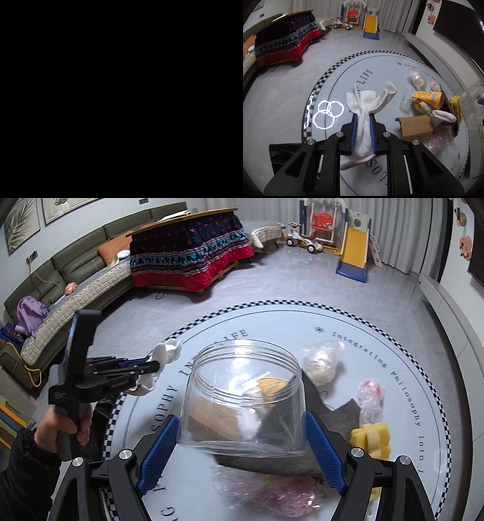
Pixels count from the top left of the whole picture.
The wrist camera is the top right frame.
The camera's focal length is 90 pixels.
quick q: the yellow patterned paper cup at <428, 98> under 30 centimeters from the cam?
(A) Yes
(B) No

(A)

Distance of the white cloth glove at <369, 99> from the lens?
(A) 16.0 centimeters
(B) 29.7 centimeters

(A)

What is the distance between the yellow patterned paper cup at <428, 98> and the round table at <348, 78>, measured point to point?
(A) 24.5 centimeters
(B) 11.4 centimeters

(A)

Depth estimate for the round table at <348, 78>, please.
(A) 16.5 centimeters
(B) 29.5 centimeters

(B)

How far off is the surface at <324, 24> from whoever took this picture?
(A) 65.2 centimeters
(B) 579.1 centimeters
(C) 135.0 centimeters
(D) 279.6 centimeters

(C)

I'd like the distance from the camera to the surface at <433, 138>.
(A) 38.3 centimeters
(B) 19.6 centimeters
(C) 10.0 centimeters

(B)

